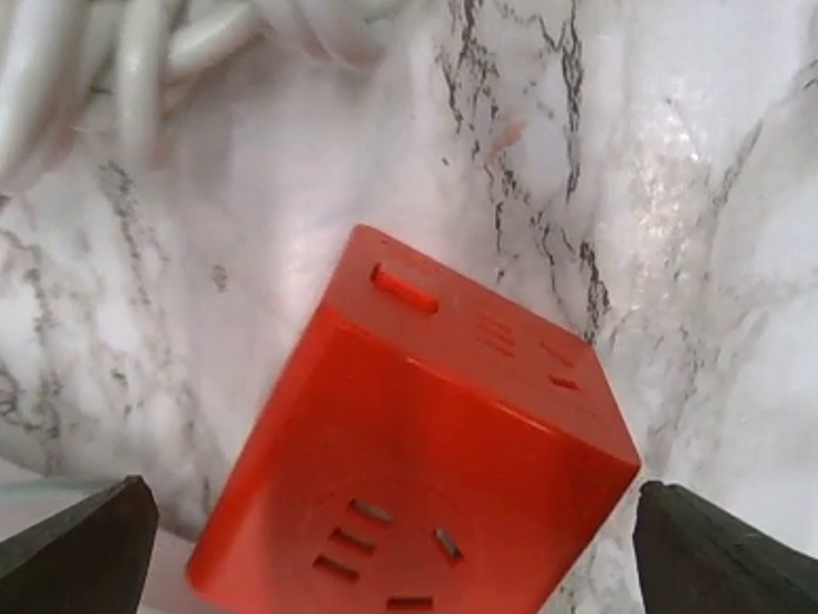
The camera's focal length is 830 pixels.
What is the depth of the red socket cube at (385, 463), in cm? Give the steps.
Real size ≈ 5.7 cm
Endpoints: (268, 403), (574, 560)
Size in pixels = √((574 − 268)² + (560 − 403)²) = 344 px
Depth = focal length × real size ÷ size in pixels = 830 × 5.7 ÷ 344 = 13.8 cm
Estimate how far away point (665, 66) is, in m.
0.161
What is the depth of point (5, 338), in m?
0.188
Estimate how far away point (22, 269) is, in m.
0.181
